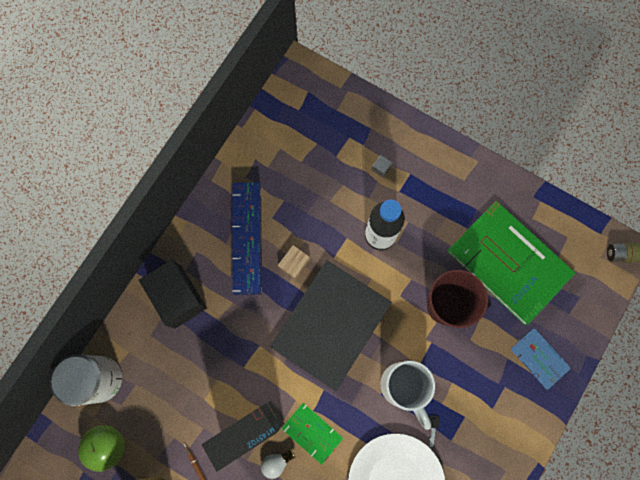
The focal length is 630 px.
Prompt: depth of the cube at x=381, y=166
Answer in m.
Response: About 1.076 metres.

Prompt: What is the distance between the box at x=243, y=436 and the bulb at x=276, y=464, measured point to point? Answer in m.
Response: About 0.148 metres.

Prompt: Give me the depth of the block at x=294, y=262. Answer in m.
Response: About 1.042 metres.

